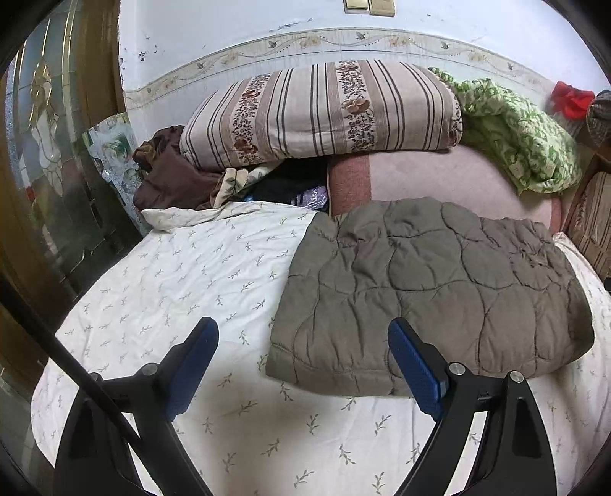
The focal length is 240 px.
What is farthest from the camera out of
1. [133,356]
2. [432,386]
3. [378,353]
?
[133,356]

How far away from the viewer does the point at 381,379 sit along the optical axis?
204 millimetres

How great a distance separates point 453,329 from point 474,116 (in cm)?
65.8

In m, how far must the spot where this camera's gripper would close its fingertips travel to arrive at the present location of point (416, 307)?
0.153

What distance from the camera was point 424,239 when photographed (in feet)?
0.978

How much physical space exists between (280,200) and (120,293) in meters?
0.471

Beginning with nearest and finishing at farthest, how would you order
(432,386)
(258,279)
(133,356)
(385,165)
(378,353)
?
(432,386) → (378,353) → (133,356) → (258,279) → (385,165)

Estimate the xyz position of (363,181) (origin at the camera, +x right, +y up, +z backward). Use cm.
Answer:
(14.3, 17.9, -53.6)

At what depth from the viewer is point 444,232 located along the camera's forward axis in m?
0.294

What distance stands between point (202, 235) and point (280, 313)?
1.200ft

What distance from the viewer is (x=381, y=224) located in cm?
34.0

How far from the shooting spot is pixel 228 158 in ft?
1.885

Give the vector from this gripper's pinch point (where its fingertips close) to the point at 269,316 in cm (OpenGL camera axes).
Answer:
(-5.2, -5.8, -21.7)

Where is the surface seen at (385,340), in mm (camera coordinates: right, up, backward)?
(84, -88, -221)

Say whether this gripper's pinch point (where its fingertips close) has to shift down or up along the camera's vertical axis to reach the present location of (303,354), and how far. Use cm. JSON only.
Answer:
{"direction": "down", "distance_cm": 6.9}

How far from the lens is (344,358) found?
0.714ft

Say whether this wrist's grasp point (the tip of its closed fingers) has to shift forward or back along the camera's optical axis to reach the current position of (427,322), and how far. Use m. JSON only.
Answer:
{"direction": "forward", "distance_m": 0.078}

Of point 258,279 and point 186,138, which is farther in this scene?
point 186,138

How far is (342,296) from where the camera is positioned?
275 millimetres

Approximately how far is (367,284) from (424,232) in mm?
122

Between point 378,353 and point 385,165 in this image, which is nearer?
point 378,353

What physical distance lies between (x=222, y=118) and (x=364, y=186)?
0.408 meters

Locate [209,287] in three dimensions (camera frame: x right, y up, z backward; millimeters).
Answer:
(-178, -60, -413)

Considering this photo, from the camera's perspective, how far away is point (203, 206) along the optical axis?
22.67 inches

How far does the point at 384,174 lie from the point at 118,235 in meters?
1.032

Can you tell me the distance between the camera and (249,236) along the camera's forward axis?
1.705ft

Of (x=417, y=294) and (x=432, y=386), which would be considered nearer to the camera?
(x=432, y=386)
